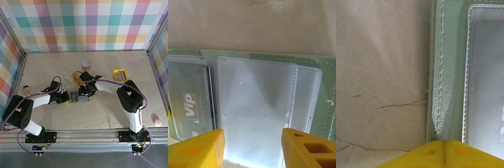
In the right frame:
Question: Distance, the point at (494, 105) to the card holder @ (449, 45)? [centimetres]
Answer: 3.6 cm

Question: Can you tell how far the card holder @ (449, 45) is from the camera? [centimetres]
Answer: 8.1 cm

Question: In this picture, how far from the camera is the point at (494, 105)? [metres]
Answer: 0.097 m

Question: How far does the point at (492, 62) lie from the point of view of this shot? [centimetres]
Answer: 9.0 cm

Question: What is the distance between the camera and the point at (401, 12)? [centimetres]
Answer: 7.6 cm

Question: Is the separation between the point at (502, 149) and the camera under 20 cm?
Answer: Yes

